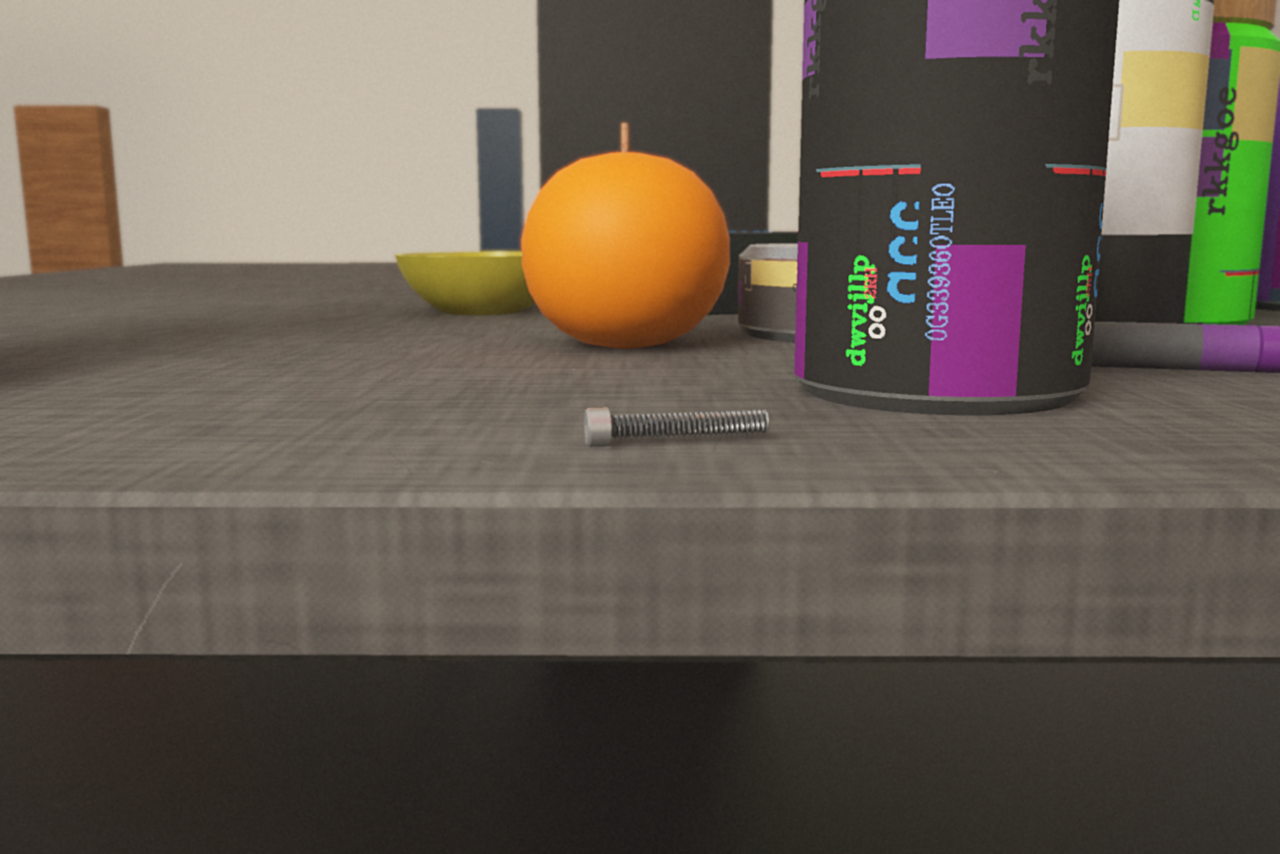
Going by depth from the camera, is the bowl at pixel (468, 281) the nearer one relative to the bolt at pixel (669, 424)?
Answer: no
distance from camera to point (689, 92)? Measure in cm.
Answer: Looks like 199.1cm.
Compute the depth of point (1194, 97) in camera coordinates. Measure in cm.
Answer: Point (1194, 97) sits about 35.7cm away.
